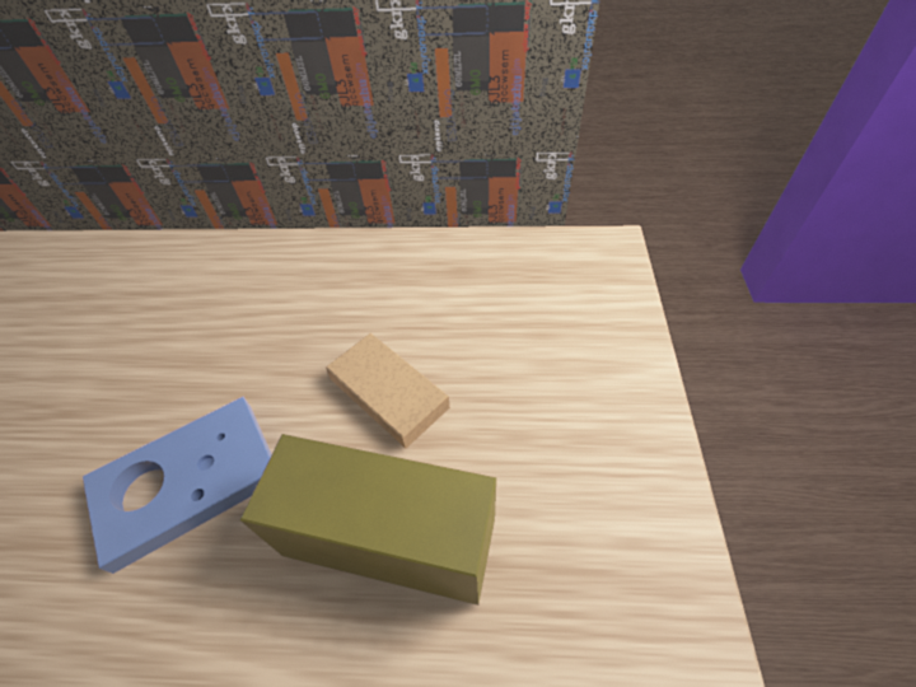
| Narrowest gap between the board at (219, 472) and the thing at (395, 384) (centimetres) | 5 |
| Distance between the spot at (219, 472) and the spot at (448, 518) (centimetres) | 14 |
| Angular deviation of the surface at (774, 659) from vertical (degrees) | 90 |
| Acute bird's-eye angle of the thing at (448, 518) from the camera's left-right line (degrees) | 13 |
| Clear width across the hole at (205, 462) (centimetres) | 1 |
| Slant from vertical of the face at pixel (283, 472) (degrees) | 90 |
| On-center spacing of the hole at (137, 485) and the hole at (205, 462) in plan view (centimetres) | 3 |
